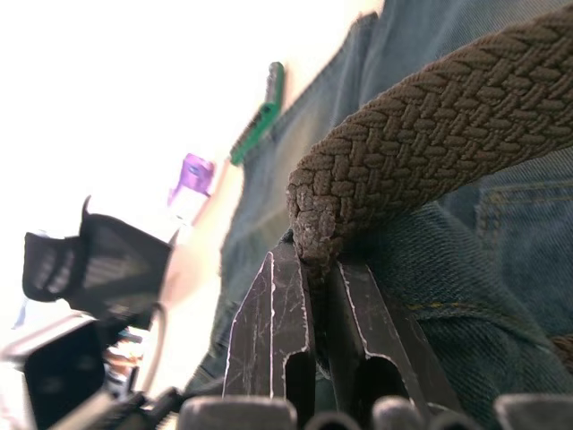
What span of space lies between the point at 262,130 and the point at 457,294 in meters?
0.45

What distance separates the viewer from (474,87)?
0.07 metres

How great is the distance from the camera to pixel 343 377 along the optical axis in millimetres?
65

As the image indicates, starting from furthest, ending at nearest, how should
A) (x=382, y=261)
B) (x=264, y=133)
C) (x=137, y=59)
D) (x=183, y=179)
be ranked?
1. (x=137, y=59)
2. (x=183, y=179)
3. (x=264, y=133)
4. (x=382, y=261)

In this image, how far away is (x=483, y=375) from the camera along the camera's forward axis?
0.08 m

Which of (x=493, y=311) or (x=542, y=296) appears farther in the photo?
(x=542, y=296)

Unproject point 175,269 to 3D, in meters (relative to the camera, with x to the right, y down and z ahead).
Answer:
(-0.228, 0.113, 0.728)

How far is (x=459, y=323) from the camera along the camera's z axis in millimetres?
80

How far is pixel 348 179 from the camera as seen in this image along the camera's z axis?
7.8 centimetres

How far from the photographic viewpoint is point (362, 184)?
0.08 meters

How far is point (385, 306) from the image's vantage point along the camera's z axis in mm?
68

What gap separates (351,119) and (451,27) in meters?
0.19

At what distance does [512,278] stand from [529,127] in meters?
0.08

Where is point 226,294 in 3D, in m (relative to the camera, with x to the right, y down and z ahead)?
(-0.069, 0.092, 0.409)

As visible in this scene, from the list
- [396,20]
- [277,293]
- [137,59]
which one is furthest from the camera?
[137,59]

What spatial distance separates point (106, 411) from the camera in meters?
0.17

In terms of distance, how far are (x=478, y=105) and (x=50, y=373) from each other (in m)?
0.20

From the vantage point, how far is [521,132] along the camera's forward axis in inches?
3.01

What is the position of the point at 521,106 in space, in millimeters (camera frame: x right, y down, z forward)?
(50, -23, 75)

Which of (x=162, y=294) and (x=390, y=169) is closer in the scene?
(x=390, y=169)

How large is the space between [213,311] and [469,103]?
421 mm

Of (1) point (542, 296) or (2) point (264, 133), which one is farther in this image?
(2) point (264, 133)
